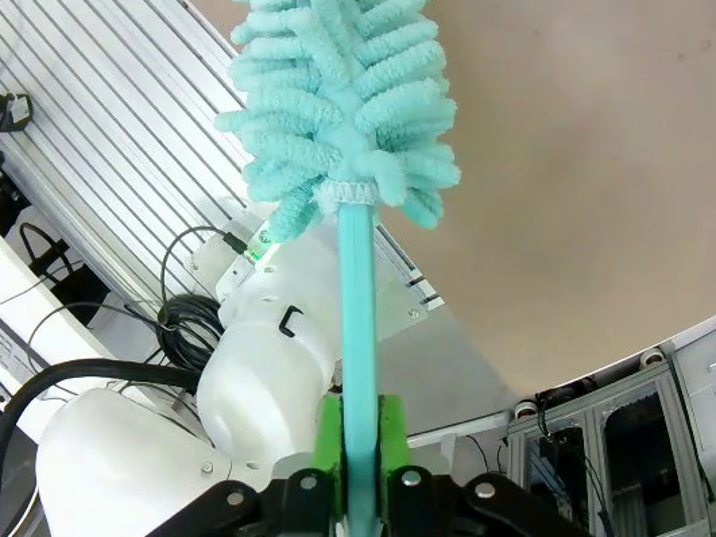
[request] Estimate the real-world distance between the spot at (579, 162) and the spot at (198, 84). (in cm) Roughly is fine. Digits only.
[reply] 37
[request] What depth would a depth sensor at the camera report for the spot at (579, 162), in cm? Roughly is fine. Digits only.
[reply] 32
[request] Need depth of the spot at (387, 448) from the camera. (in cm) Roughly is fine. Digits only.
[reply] 12
